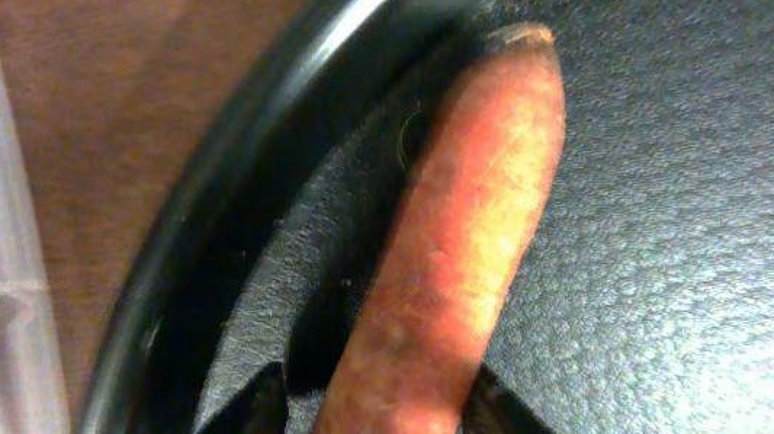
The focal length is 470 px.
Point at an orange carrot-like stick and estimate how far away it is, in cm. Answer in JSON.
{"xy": [465, 250], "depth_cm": 8.4}
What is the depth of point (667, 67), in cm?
9.1
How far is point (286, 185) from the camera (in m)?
0.095
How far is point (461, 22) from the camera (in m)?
0.090
